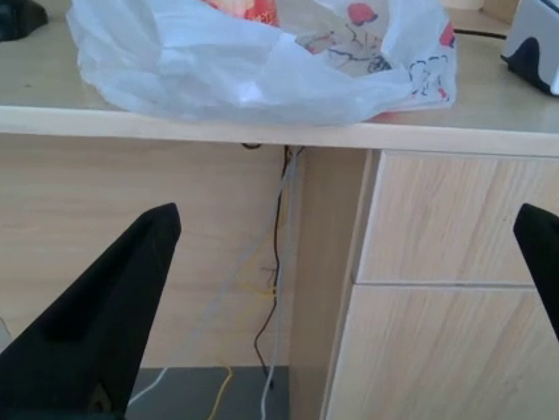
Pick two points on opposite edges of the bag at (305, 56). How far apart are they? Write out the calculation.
True size ≈ 29.1 cm
Endpoints: (78, 56), (456, 56)
Apparent size = 456 - 78 = 378 px
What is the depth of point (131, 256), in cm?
10.1
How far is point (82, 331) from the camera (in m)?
0.085
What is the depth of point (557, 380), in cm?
51.0
